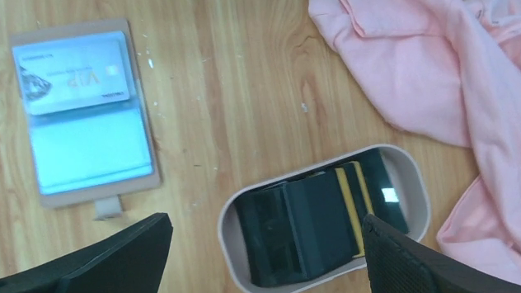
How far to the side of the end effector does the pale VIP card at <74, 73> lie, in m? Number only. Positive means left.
0.17
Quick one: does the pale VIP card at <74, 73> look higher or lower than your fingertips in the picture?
higher
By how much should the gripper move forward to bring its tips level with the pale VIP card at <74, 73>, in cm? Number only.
19
